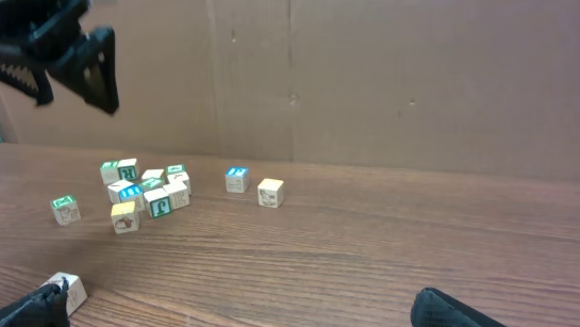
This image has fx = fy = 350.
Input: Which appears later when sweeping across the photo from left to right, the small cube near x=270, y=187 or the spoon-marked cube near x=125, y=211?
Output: the small cube
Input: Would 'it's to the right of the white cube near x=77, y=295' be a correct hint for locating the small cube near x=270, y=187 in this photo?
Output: yes
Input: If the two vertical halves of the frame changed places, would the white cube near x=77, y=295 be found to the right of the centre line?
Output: yes
